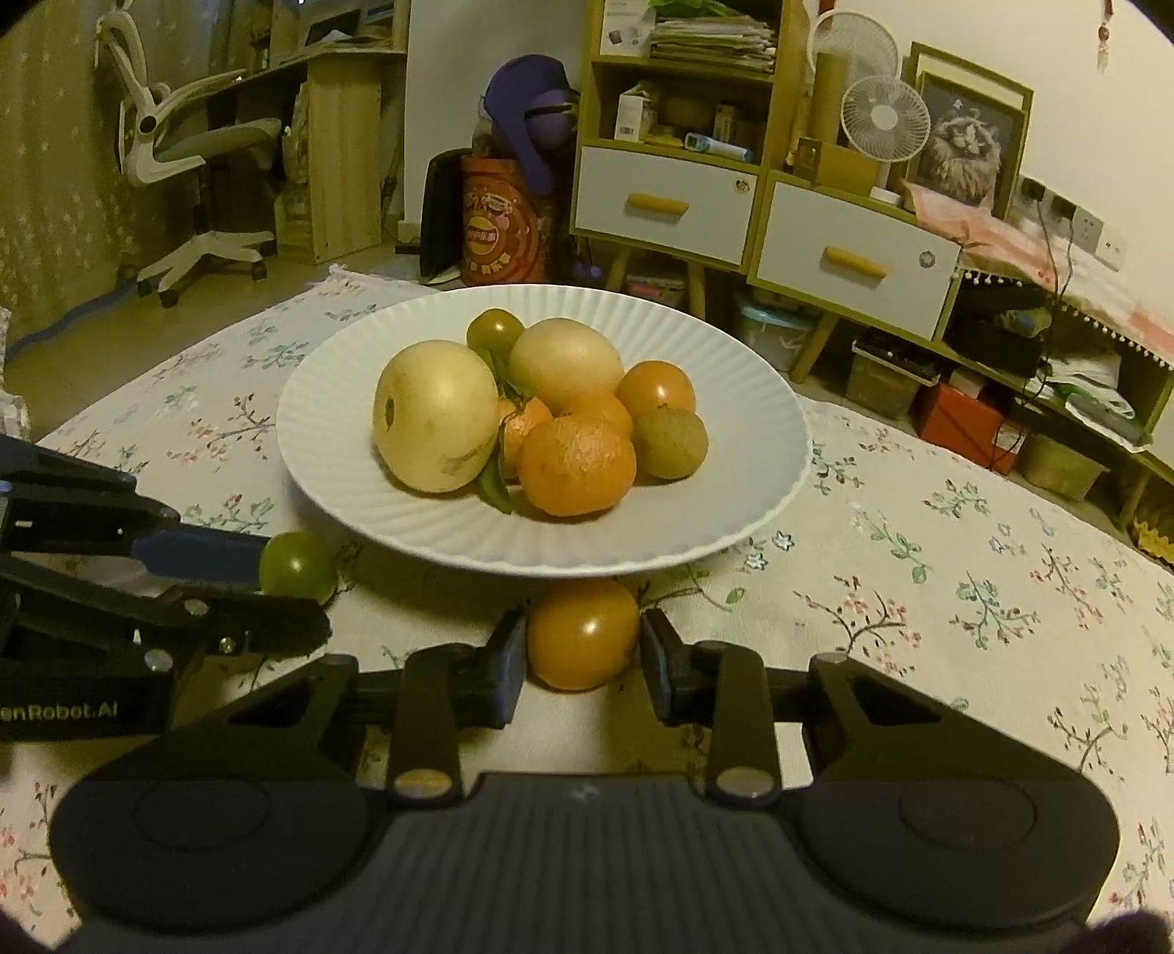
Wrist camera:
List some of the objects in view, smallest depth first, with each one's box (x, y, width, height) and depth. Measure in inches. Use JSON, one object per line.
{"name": "pale yellow round fruit", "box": [372, 341, 128, 153], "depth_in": 6.4}
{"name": "orange tangerine", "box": [518, 415, 119, 102], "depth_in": 6.6}
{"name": "green round fruit", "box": [632, 407, 77, 74], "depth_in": 7.6}
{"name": "orange tangerine", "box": [499, 398, 54, 81], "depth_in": 7.9}
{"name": "white plate", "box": [277, 285, 535, 293], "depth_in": 7.9}
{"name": "orange tangerine", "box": [560, 390, 73, 49], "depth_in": 8.2}
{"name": "pale yellow round fruit", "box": [509, 318, 115, 97], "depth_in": 8.6}
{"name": "white electric fan", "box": [841, 76, 90, 107], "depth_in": 29.2}
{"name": "red box", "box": [914, 382, 113, 94], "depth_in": 35.3}
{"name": "red bucket", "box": [462, 156, 92, 129], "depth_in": 46.9}

